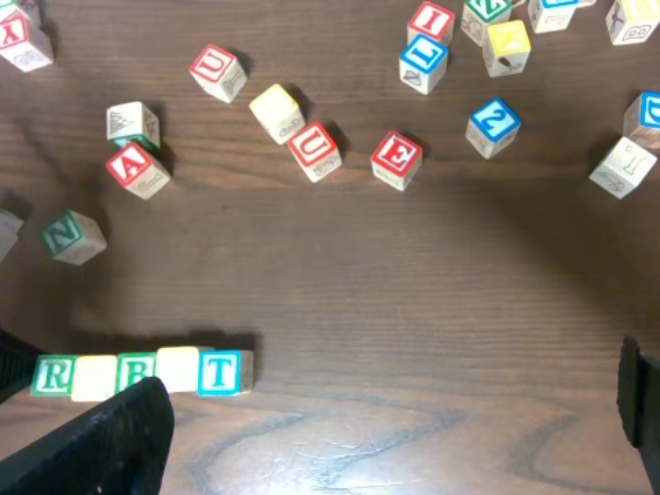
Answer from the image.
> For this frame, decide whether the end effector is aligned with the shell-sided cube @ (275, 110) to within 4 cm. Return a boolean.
false
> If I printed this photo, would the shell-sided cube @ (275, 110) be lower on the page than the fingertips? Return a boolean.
False.
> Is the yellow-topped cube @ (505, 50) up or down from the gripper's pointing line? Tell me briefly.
Move the gripper up.
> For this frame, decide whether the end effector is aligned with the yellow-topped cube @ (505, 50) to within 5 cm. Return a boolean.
false
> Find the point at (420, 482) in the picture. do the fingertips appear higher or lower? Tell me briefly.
The fingertips are higher in the picture.
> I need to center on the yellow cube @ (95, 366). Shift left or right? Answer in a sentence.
Relative to my fingers, the yellow cube @ (95, 366) is on my left.
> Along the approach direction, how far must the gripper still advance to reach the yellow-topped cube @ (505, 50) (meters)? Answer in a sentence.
The forward distance from the fingertips along the approach axis to the yellow-topped cube @ (505, 50) is 0.325 m.
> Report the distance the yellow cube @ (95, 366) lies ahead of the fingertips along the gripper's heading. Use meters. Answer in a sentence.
Looking down the gripper's axis, the fingertips are behind the yellow cube @ (95, 366) by 0.177 m.
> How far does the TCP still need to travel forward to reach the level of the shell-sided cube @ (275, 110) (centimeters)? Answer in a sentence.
The shell-sided cube @ (275, 110) lies ahead of the gripper tips, along the gripper axis, by 29.8 cm.
